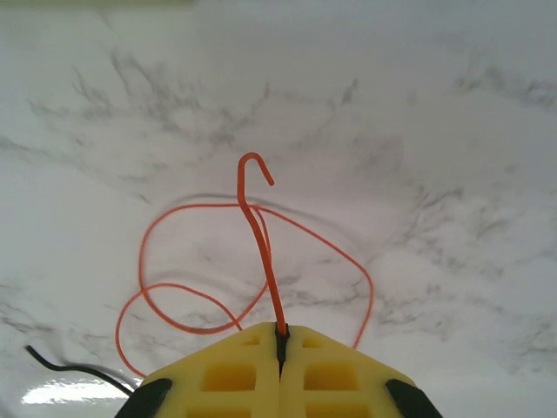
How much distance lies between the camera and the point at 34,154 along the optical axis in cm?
20.0

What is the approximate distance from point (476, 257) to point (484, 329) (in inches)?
1.78

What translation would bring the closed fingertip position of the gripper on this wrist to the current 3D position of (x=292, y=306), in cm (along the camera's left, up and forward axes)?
(-0.8, -2.2, 11.3)

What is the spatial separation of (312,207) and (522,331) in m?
0.153

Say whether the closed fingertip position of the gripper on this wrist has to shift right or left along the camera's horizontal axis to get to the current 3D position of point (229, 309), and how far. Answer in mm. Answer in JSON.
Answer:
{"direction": "left", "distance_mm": 30}

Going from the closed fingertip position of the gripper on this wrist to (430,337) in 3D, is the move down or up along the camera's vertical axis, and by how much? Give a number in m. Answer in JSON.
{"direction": "down", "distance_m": 0.042}

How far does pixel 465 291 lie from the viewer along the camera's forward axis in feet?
0.693

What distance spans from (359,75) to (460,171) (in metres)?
0.086

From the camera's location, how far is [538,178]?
0.214 metres

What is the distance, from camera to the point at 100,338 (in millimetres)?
201

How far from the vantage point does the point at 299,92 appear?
0.207m

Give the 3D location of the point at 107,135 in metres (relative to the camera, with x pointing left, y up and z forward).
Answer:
(0.101, 0.045, 0.202)

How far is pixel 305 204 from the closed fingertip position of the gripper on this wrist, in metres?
0.122

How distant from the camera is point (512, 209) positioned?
0.213 m

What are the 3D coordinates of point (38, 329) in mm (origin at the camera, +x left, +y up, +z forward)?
(141, -69, 200)

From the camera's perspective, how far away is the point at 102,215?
7.95 inches

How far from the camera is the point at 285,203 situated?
207 mm

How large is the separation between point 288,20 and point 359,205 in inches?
4.72

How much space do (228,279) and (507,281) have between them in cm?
17.3

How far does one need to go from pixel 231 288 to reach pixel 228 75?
0.419ft

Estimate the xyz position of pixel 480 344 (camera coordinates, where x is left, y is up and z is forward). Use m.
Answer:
(-0.126, -0.082, 0.211)

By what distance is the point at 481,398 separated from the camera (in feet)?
0.693
